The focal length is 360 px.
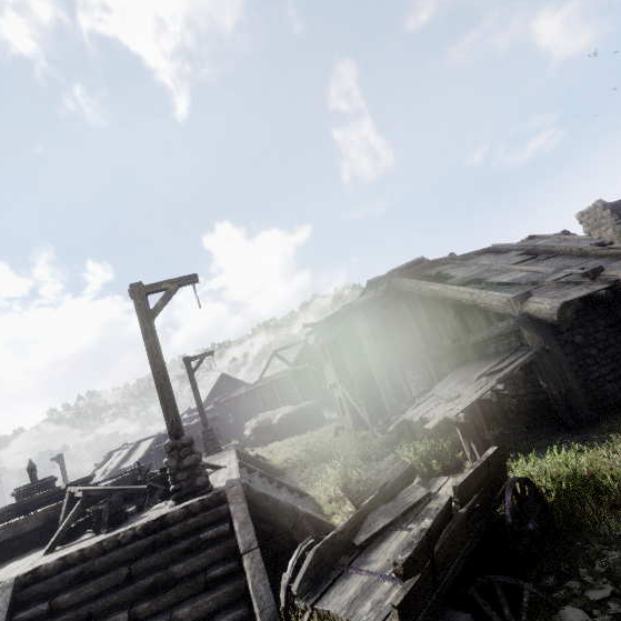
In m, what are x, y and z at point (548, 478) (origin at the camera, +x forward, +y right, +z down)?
(5.06, 3.31, 2.36)

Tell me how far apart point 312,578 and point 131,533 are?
3565mm

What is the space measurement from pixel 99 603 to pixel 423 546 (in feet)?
16.3

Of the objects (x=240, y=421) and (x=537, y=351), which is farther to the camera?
(x=240, y=421)

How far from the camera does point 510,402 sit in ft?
33.7

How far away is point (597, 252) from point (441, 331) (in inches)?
206

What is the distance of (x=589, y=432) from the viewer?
763cm

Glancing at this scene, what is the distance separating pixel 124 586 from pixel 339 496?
5.17 metres

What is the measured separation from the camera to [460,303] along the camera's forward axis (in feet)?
36.4

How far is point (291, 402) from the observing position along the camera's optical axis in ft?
117

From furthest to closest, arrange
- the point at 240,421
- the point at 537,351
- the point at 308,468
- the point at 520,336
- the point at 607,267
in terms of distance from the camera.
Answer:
the point at 240,421 → the point at 308,468 → the point at 607,267 → the point at 520,336 → the point at 537,351

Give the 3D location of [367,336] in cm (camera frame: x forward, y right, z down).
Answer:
(1332, 208, 99)

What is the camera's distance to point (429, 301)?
12.8 metres

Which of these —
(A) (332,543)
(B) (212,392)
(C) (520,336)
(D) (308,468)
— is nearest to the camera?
(A) (332,543)

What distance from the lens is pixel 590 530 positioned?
4435mm

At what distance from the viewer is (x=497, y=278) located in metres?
11.8

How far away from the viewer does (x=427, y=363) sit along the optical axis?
13.8 metres

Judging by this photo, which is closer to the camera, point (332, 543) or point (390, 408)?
point (332, 543)

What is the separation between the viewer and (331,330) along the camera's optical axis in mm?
16410

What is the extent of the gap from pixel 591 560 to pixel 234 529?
474 centimetres

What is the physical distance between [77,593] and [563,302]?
422 inches

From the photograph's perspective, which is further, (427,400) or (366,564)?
(427,400)

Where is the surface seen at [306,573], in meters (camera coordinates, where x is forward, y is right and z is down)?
(4.15, -0.06, 3.13)
